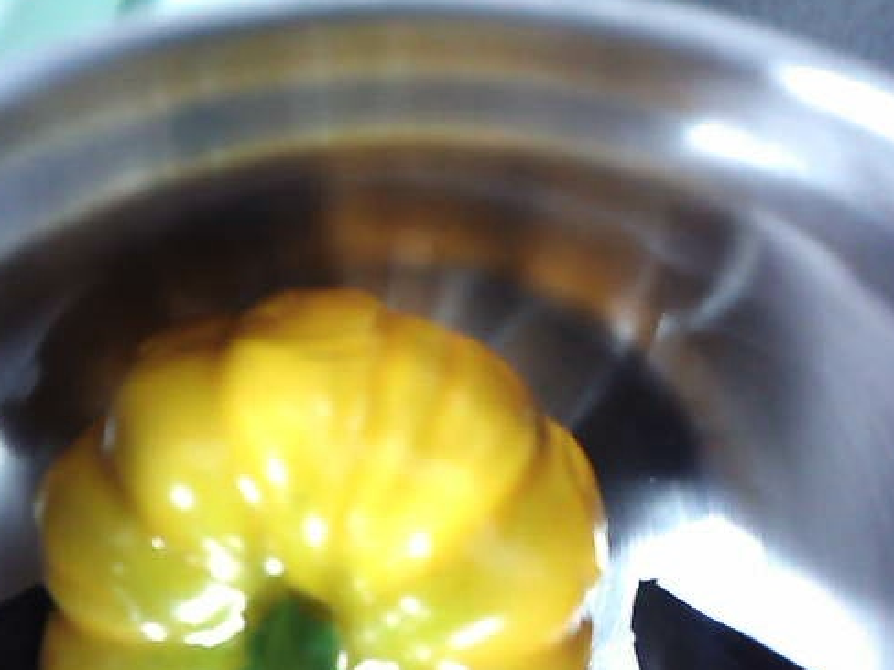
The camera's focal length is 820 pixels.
### By how much should the gripper move forward to bring its tips level with the steamer at [347, 125]? Use centimetres.
3.0cm

### My fingers vs the yellow pumpkin at [328, 546]: how far apart, left to right? Use centimetres.
Left: 0.3cm

### Does the direction the gripper faces take it within 4cm of the steamer at [347, 125]?
Nope

